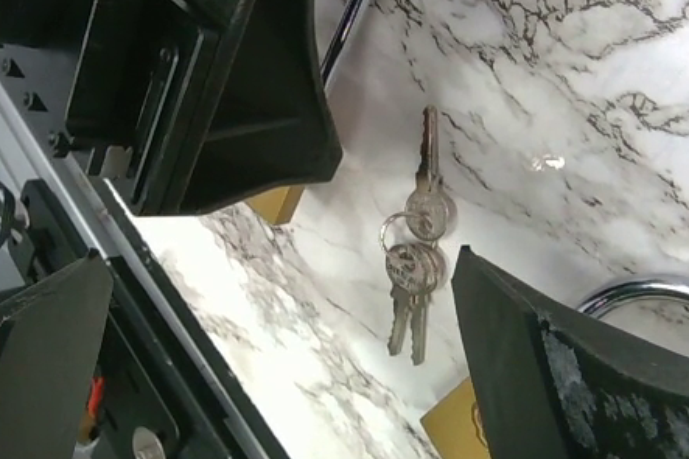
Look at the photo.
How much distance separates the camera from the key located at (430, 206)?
about 206 millimeters
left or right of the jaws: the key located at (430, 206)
right
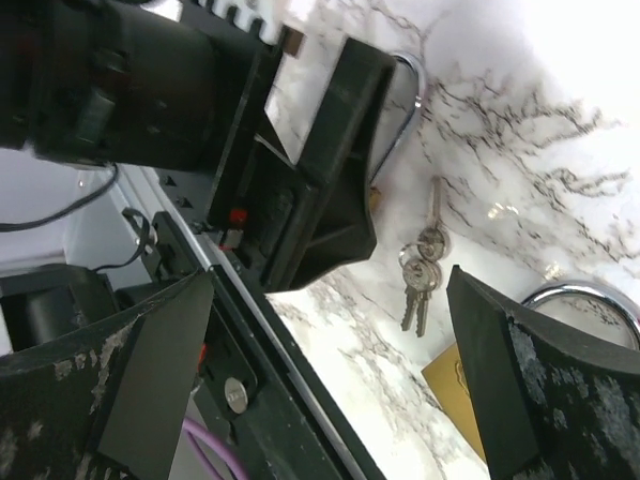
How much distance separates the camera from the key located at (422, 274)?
about 229 millimeters
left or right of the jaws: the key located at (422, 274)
right
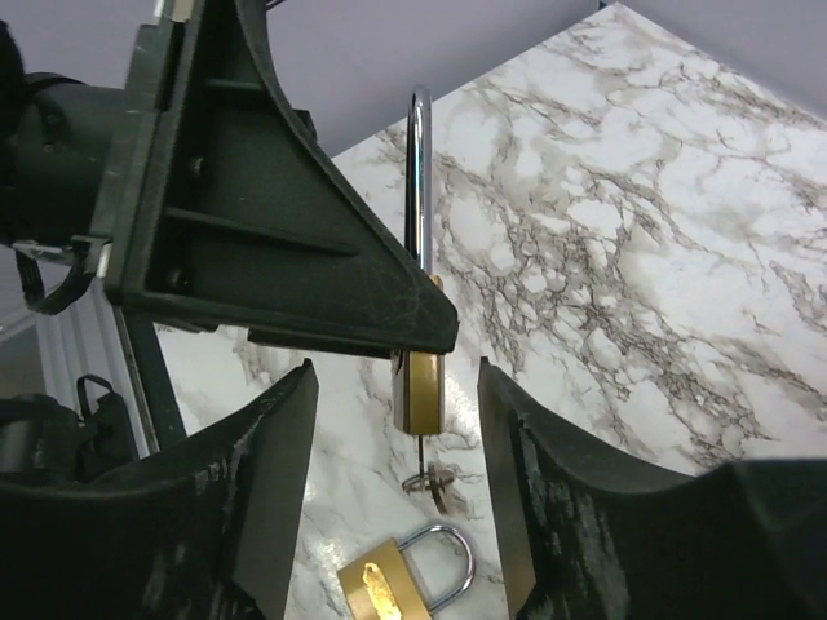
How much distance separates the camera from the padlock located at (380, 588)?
about 368 millimeters
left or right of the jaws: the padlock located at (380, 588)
left
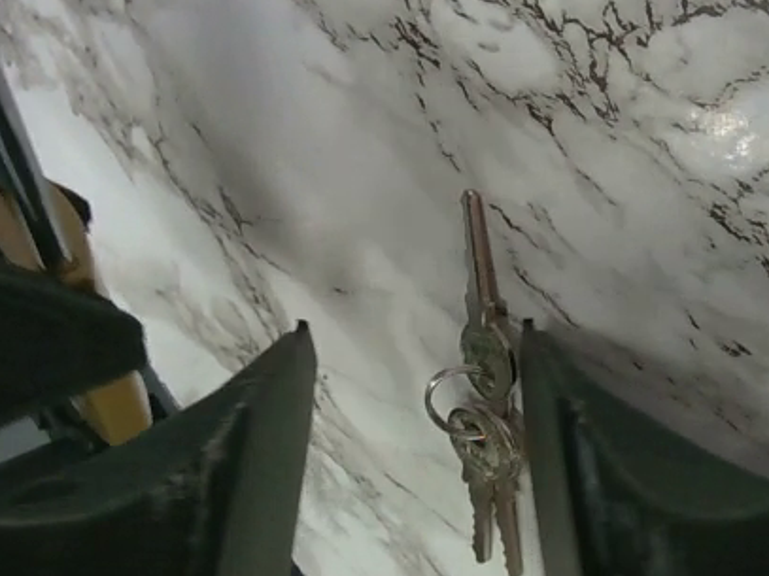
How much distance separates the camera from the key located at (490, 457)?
about 167 millimeters
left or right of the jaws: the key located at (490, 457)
right
